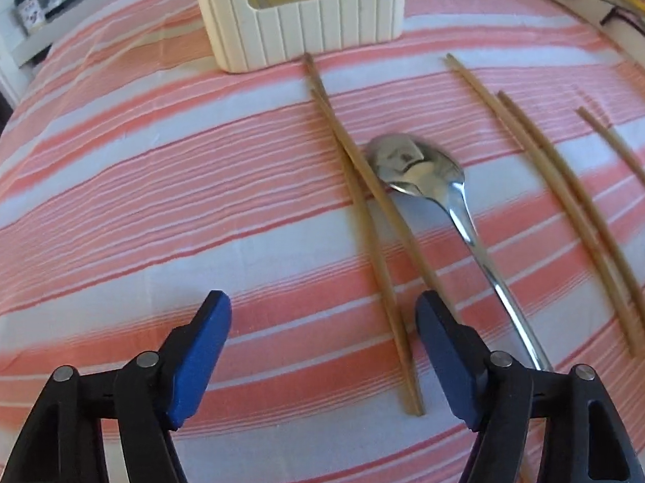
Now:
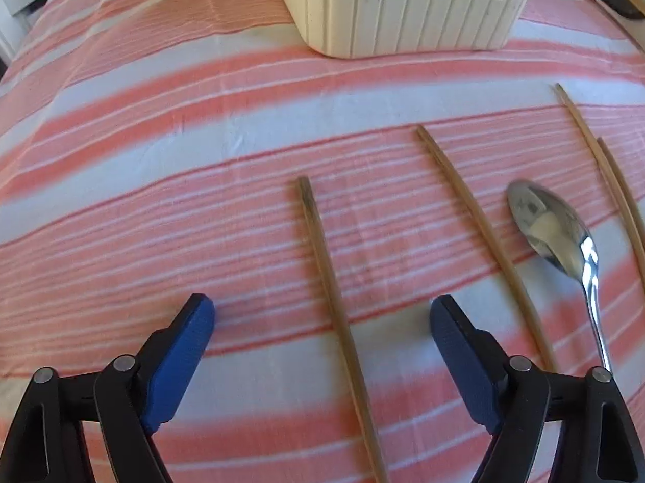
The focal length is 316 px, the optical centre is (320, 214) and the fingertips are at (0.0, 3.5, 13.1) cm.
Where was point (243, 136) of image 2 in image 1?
[160, 134]
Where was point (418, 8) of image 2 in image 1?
[291, 19]
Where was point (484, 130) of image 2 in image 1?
[354, 101]
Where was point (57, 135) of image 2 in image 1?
[48, 150]
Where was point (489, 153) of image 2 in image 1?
[355, 116]
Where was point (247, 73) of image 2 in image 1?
[173, 93]
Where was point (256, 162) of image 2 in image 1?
[166, 149]
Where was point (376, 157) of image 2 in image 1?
[248, 133]
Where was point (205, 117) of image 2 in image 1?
[140, 126]
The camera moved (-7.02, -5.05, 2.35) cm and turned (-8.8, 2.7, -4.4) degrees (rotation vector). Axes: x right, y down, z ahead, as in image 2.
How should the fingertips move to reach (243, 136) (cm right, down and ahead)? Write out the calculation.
In image 1: (160, 134)
Lens distortion: too large to triangulate
Depth by eye: about 14.4 cm
Right of the camera: about -3.6 cm
Down from the camera: about -3.7 cm
From the fingertips = (right, down, depth) - fingertips = (-3.6, -3.7, 14.4) - (0.0, 3.5, 13.1) = (-3.6, -7.2, 1.3) cm
Between the fingers? no
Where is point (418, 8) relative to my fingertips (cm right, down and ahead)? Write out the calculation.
In image 1: (291, 19)
Lens distortion: too large to triangulate
Depth by eye: about 14.0 cm
Right of the camera: about 5.4 cm
Down from the camera: about -11.3 cm
From the fingertips = (right, down, depth) - fingertips = (5.4, -11.3, 14.0) - (0.0, 3.5, 13.1) = (5.4, -14.8, 0.9) cm
Between the fingers? no
